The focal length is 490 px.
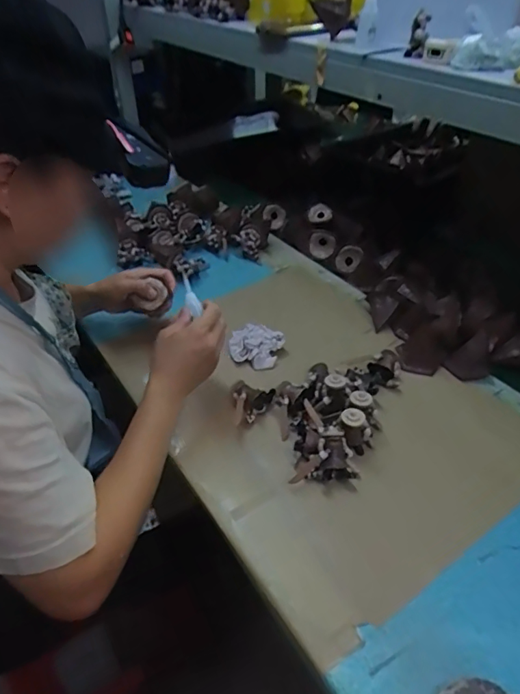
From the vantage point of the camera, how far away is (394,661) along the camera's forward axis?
1.409 ft

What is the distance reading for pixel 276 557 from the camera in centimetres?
49.8

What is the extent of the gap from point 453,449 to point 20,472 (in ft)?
1.610

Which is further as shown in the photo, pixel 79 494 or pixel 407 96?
pixel 407 96

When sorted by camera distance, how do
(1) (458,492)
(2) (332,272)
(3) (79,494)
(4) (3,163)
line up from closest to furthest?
(4) (3,163)
(3) (79,494)
(1) (458,492)
(2) (332,272)

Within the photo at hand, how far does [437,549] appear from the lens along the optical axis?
0.507 meters

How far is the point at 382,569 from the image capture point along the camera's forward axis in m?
0.491

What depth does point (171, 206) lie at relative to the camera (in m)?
1.035

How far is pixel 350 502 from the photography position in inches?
21.59

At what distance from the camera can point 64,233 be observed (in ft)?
1.627

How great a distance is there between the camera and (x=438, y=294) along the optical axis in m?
0.782

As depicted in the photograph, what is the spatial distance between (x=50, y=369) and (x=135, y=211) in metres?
0.583

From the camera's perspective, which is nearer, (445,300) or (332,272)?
(445,300)

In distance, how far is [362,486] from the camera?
563mm

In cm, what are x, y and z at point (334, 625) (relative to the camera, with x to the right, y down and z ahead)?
(7.0, 25.9, 45.1)

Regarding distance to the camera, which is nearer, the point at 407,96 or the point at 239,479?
the point at 239,479

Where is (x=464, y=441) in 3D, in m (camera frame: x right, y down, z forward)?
(0.260, 0.120, 0.620)

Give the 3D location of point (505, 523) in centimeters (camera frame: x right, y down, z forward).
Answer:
(26.6, 19.2, 52.7)

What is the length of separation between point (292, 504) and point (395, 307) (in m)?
0.372

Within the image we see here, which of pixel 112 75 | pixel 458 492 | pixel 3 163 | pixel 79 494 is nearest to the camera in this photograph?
pixel 3 163

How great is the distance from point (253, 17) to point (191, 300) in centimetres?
63.7

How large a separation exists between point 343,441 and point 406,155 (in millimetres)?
841

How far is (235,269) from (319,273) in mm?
160
